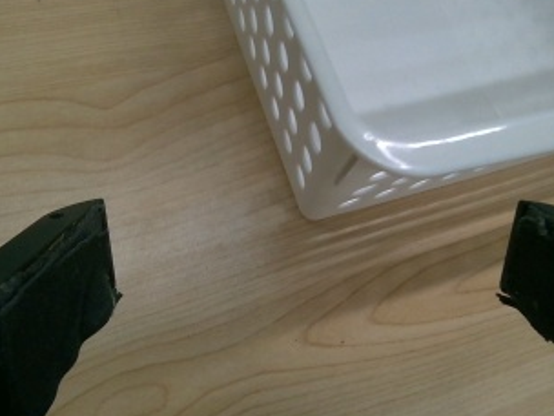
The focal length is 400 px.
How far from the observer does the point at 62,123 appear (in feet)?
0.542

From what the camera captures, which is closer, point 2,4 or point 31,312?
point 31,312

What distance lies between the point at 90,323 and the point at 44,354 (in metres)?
0.016

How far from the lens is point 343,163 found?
102 mm

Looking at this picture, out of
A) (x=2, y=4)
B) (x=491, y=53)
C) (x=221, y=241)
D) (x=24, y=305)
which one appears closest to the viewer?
(x=24, y=305)

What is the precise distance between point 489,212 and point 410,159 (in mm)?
114

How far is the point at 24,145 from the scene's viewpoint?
6.30 inches

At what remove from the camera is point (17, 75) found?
16.9 cm

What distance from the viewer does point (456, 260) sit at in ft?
0.557

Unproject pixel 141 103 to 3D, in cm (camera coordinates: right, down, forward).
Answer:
(-6.0, -4.6, 17.3)

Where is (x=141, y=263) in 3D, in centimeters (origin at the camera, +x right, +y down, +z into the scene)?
(-5.3, 2.1, 15.2)

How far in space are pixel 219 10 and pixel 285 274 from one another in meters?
0.134

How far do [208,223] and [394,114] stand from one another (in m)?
0.100

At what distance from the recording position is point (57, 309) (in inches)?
2.67

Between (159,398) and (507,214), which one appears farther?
(507,214)

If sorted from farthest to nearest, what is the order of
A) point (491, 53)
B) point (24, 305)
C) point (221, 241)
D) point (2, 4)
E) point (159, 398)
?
point (491, 53) → point (2, 4) → point (221, 241) → point (159, 398) → point (24, 305)

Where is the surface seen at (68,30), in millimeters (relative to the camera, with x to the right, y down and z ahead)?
(-97, -83, 180)

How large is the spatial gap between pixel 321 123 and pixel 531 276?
61 mm

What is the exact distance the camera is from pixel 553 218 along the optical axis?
7.7 cm

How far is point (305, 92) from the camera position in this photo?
115 mm

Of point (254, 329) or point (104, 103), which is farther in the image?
point (104, 103)

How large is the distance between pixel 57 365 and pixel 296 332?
97mm

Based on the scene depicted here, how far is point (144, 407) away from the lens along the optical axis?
0.137 m
